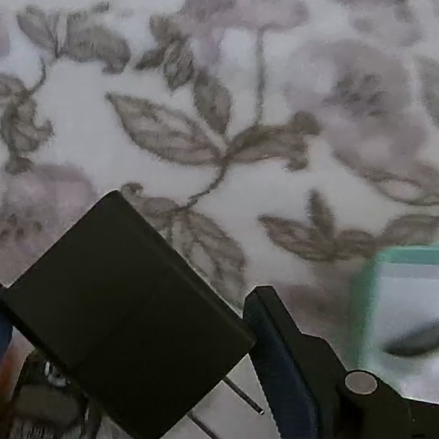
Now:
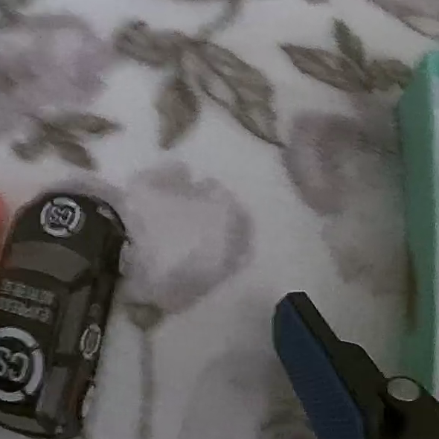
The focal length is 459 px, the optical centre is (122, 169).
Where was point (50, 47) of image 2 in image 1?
[55, 201]
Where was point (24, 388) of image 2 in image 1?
out of view
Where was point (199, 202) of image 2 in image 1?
hidden
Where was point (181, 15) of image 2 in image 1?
[174, 180]
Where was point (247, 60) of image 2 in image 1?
[227, 230]
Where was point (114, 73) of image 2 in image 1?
hidden
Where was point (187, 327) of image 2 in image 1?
out of view
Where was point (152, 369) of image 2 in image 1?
out of view
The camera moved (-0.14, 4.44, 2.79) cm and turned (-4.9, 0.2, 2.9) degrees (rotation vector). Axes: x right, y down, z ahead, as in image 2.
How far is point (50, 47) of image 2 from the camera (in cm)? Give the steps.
In image 1: (55, 201)
Lens distortion: small
Corrected for the turn = (55, 201) rotated by (4.9, -0.2, -2.9) degrees = (54, 165)
Shift in y = 165 − 47 = 118 px
Pixels from centre = 165 − 169 = -4 px
Depth = (focal length × move down − pixels from centre × move ahead) / shift = (459 × 4.44 − (-4) × 2.79) / 118 = (2037.96 − (-11.16)) / 118 = 2049.12 / 118 = 17.4 cm
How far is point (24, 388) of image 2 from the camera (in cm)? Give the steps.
In image 1: out of view, so can't triangulate
Estimated depth ≈ 10.1 cm
